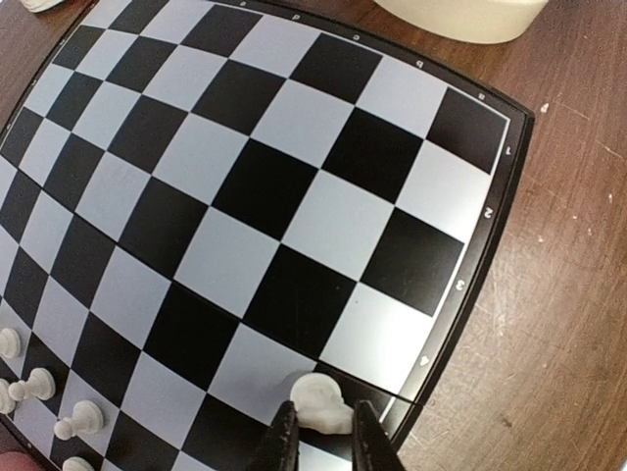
the spot at pixel (x=423, y=424) range from camera:
12.5 cm.
sensor-to-spot at pixel (x=573, y=198) distance:
13.8 cm.
the spot at pixel (x=197, y=349) distance from the spot at pixel (x=275, y=392):
3.4 cm.
depth reading for the spot at pixel (x=436, y=143):
12.5 cm.
